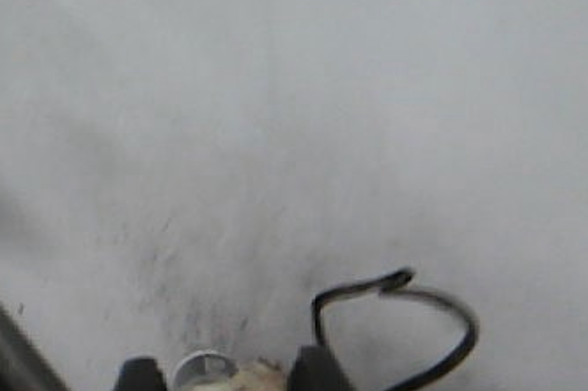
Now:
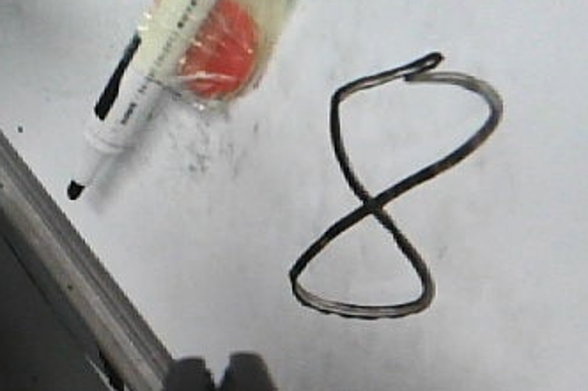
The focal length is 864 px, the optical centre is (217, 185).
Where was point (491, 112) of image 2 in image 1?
[468, 329]
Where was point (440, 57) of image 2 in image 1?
[411, 273]
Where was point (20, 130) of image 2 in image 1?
[22, 309]
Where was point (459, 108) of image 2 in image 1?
[436, 324]
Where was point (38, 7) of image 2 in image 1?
[27, 195]
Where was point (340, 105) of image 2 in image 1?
[322, 312]
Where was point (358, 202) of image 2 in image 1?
out of view
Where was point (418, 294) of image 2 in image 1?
out of view
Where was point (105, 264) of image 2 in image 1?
out of view
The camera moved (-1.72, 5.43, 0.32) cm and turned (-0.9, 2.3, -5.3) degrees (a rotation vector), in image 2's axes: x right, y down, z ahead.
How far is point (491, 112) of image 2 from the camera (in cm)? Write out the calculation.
In image 1: (468, 329)
Lens distortion: small
Corrected for the turn = (468, 329) rotated by (0.9, -2.3, 5.3) degrees = (417, 334)
Parallax in y = 334 - 112 = 222 px
Pixels from centre = 334 - 185 = 149 px
Depth = (focal length × move down - pixels from centre × move ahead) / parallax = (864 × 5.43 - 149 × 0.32) / 222 = (4691.52 - 47.68) / 222 = 4643.84 / 222 = 20.9 cm
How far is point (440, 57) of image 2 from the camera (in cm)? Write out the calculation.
In image 1: (411, 273)
Lens distortion: small
Corrected for the turn = (411, 273) rotated by (0.9, -2.3, 5.3) degrees = (366, 274)
Parallax in y = 274 - 57 = 217 px
Pixels from centre = 274 - 185 = 89 px
Depth = (focal length × move down - pixels from centre × move ahead) / parallax = (864 × 5.43 - 89 × 0.32) / 217 = (4691.52 - 28.48) / 217 = 4663.04 / 217 = 21.5 cm
